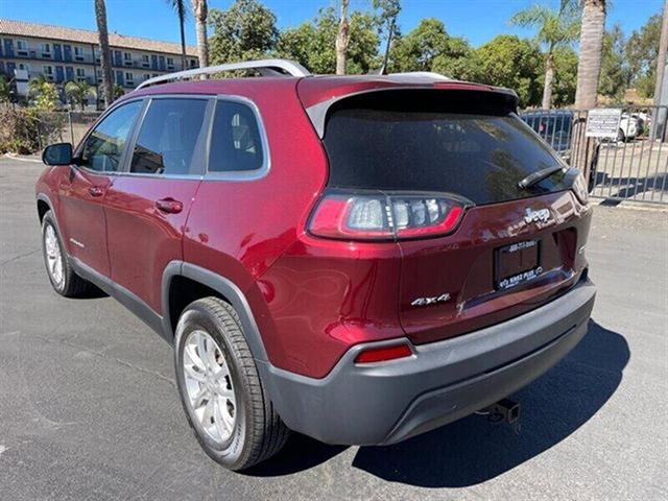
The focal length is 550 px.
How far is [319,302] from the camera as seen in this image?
2057mm

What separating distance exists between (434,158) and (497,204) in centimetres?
33

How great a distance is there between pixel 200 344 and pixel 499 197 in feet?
5.16

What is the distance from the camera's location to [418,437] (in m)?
2.95

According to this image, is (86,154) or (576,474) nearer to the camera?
(576,474)

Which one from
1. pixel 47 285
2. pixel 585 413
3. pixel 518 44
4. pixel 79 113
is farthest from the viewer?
pixel 518 44

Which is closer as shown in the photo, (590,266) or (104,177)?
(104,177)

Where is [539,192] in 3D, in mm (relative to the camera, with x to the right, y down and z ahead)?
(956, -270, 2564)

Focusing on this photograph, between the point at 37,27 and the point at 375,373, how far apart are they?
8996 cm

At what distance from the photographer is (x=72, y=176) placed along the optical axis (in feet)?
14.1

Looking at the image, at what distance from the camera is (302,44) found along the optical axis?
110ft

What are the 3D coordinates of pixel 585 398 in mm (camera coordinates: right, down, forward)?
(1516, 892, 3322)

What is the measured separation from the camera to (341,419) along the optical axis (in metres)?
2.07

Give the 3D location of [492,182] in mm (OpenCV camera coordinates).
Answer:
(686, -297, 2387)

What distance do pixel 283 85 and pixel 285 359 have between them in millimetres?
1238

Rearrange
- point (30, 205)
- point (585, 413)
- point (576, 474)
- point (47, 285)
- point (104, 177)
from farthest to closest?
point (30, 205), point (47, 285), point (104, 177), point (585, 413), point (576, 474)

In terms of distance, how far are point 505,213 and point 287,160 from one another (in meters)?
0.94

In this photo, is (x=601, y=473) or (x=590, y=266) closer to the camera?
(x=601, y=473)

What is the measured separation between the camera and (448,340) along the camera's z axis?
215 centimetres

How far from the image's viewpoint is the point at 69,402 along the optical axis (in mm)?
3295

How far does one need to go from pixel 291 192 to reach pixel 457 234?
2.19 feet

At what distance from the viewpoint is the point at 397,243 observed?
199 centimetres

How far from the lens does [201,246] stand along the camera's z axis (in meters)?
2.55
